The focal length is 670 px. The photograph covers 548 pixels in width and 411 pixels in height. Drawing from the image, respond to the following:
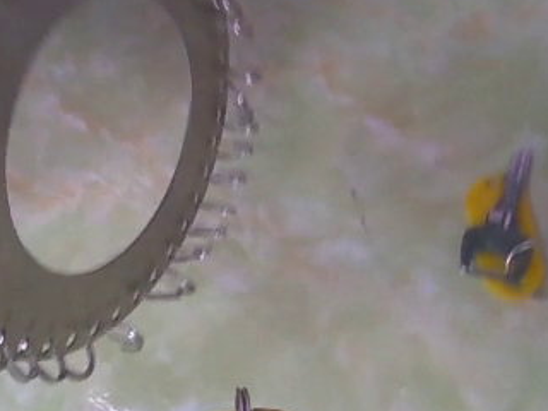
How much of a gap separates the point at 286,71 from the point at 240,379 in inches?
5.36

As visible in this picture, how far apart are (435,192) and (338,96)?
2.37 inches

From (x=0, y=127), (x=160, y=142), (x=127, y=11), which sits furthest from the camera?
(x=127, y=11)

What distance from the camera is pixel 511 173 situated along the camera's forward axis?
261 mm

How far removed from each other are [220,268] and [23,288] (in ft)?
0.390

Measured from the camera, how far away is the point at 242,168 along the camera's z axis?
29.6cm

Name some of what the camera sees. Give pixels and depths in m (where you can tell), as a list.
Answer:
- keyring (196, 64)
- yellow-head key (504, 247): 0.253 m

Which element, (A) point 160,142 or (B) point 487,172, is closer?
(B) point 487,172

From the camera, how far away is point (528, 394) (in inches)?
9.47

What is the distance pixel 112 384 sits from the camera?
289 mm

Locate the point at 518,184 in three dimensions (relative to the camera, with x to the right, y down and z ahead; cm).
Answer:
(9.2, -0.8, 25.9)

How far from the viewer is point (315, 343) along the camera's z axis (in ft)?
0.878

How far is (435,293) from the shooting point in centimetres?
25.9

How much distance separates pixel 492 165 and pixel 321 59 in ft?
0.289

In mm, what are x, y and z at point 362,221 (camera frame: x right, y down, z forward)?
(36, 6, 275)

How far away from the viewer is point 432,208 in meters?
0.267

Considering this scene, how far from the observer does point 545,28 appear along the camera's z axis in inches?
10.70

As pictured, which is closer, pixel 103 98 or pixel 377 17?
pixel 377 17
